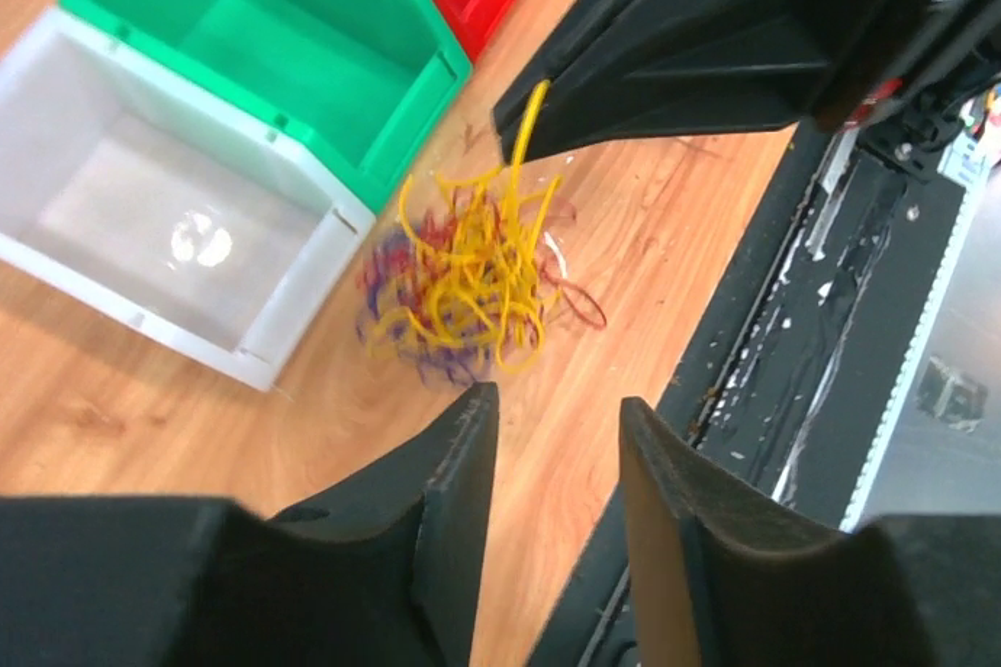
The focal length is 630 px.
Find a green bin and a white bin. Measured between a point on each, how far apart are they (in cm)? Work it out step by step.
Green bin: at (324, 50), depth ≈ 41.8 cm
White bin: at (115, 181), depth ≈ 37.3 cm
Difference in the image plane ≈ 14.8 cm
Depth difference = 41.8 - 37.3 = 4.5 cm
Straight-line distance = √(difference in the image plane² + depth difference²) = √(14.8² + 4.5²) = 15.5 cm
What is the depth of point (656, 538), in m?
0.090
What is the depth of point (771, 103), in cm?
16.1
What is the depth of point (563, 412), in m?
0.409
